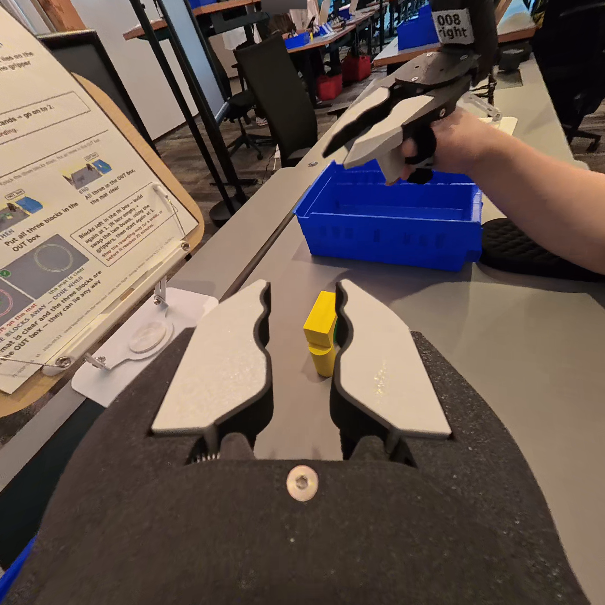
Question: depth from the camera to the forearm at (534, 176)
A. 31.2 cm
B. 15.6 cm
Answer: A.

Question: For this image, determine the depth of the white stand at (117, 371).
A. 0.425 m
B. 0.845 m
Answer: A.

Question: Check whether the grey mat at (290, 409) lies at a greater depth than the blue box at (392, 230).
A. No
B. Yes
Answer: A.

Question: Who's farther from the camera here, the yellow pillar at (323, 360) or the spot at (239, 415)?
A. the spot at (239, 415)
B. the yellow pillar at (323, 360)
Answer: B.

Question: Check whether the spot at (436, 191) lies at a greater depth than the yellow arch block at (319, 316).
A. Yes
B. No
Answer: A.

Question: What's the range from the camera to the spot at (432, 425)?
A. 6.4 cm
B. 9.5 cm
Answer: A.

